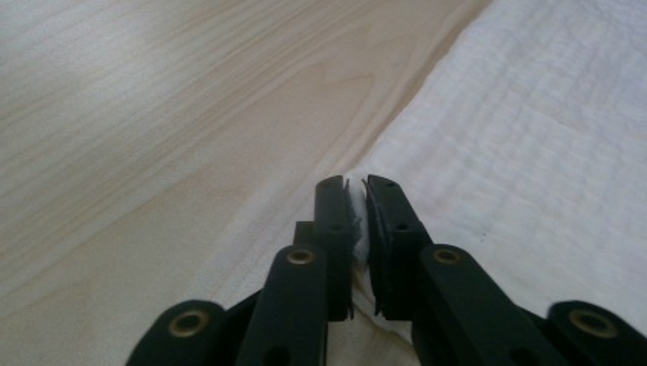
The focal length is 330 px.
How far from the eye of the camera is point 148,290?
99 millimetres

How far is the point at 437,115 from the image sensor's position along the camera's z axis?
13.6cm

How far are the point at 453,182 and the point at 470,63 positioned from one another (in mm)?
85

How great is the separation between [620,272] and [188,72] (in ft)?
0.567

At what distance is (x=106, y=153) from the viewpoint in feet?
0.394

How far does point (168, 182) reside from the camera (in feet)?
0.384

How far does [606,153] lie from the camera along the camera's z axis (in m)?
0.138

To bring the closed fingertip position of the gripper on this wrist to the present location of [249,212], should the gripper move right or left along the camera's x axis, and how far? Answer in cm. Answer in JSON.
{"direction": "left", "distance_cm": 3.5}

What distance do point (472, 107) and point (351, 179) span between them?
0.235 feet

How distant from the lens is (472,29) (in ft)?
0.588

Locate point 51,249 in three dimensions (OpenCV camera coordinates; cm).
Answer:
(-8.4, 2.0, 10.2)

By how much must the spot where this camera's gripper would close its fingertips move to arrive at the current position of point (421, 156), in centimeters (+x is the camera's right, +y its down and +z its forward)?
(2.6, -1.7, 0.5)

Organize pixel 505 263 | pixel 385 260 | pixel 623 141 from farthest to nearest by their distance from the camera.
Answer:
1. pixel 623 141
2. pixel 505 263
3. pixel 385 260

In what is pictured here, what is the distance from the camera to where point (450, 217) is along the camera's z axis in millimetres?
102

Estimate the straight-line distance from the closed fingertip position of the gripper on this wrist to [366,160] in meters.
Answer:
0.018

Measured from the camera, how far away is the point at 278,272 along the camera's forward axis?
6.6 centimetres

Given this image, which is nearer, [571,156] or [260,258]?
[260,258]

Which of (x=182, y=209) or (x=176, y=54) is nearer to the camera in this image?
(x=182, y=209)

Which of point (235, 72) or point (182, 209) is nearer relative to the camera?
point (182, 209)

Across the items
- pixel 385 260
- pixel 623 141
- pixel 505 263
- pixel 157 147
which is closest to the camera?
pixel 385 260

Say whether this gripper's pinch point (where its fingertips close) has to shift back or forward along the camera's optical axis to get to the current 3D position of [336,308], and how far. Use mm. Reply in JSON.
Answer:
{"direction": "back", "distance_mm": 37}

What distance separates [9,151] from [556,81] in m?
0.237

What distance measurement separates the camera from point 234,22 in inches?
6.43

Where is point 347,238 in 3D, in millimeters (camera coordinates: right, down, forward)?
(5, 13, 76)

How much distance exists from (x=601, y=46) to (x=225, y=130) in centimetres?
21.3

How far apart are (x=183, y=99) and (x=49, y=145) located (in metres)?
0.050

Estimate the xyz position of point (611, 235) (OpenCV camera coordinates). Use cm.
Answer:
(9.4, 1.7, 10.8)
